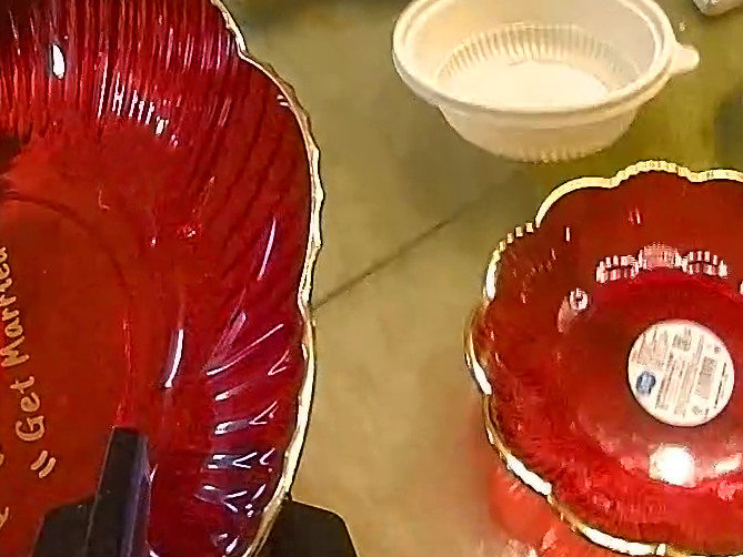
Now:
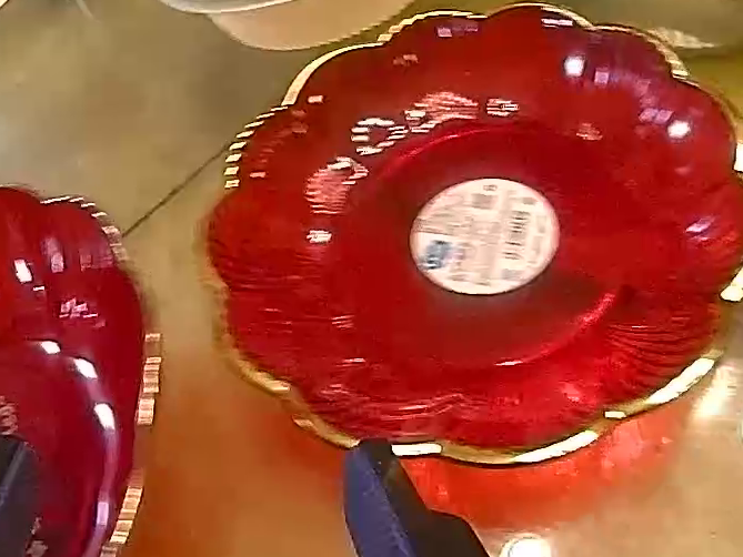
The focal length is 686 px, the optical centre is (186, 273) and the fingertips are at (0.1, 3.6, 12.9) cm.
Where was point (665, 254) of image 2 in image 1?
out of view
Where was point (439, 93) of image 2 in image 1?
[658, 243]
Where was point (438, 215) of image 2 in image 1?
[648, 349]
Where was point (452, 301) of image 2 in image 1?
[652, 424]
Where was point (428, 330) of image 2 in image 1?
[636, 446]
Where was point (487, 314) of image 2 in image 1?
[676, 440]
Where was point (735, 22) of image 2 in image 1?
out of view
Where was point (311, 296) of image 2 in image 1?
[553, 403]
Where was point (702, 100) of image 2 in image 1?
out of view
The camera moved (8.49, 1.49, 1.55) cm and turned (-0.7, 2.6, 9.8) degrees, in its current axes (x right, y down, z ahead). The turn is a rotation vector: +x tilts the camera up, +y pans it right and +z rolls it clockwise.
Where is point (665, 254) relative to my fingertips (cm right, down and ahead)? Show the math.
In image 1: out of view, so can't triangulate
Estimated depth ≈ 14.9 cm
Right of the camera ≈ 12.7 cm
Down from the camera ≈ -0.5 cm
Offset = (right, down, depth) − fingertips = (12.7, -0.5, 14.9) − (0.1, 3.6, 12.9) = (12.6, -4.1, 2.0) cm
Between the fingers? no
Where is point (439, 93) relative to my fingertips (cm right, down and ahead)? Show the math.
In image 1: (658, 243)
Lens distortion: too large to triangulate
Estimated depth ≈ 21.6 cm
Right of the camera ≈ 8.6 cm
Down from the camera ≈ -6.1 cm
Offset = (right, down, depth) − fingertips = (8.6, -6.1, 21.6) − (0.1, 3.6, 12.9) = (8.5, -9.7, 8.7) cm
Between the fingers? no
